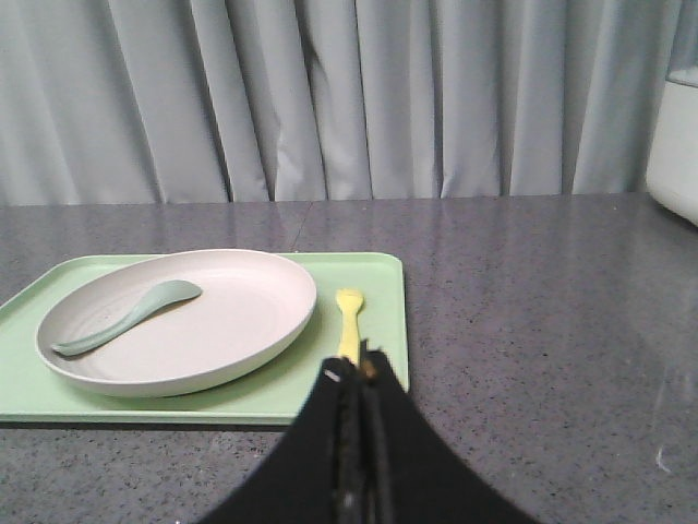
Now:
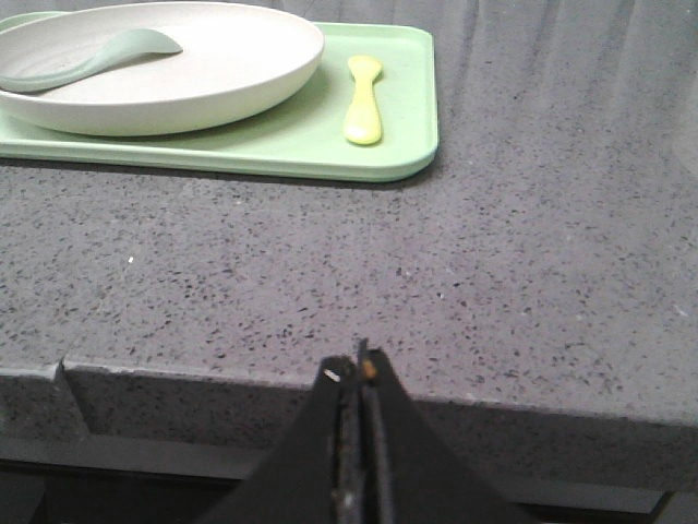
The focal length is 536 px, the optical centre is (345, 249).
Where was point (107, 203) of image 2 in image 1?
[153, 464]
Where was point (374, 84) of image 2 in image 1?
[358, 316]
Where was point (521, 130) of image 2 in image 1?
[476, 358]
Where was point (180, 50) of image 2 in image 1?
[200, 293]
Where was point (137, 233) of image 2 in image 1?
[179, 494]
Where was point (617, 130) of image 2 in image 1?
[552, 353]
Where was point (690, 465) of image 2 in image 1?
out of view
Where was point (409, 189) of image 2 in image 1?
hidden
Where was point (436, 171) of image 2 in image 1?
hidden
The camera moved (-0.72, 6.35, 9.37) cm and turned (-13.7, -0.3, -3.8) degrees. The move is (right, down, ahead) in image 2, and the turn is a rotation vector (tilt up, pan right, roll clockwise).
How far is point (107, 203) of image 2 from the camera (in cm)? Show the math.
In image 1: (153, 464)
Lens distortion: small
Corrected for the turn = (153, 464) rotated by (13.7, 0.3, 3.8) degrees = (159, 314)
Disparity in y = 314 - 203 = 111 px
Pixels from centre = 314 - 249 = 65 px
Depth = (focal length * move down - pixels from centre * move ahead) / disparity = (536 * 6.35 - 65 * 9.37) / 111 = (3403.6 - 609.05) / 111 = 2794.55 / 111 = 25.2 cm
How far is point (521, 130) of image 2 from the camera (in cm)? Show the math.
In image 1: (476, 358)
Lens distortion: small
Corrected for the turn = (476, 358) rotated by (13.7, 0.3, 3.8) degrees = (473, 237)
Disparity in y = 237 - 130 = 107 px
Pixels from centre = 237 - 249 = -12 px
Depth = (focal length * move down - pixels from centre * move ahead) / disparity = (536 * 6.35 - (-12) * 9.37) / 107 = (3403.6 - (-112.44)) / 107 = 3516.04 / 107 = 32.9 cm
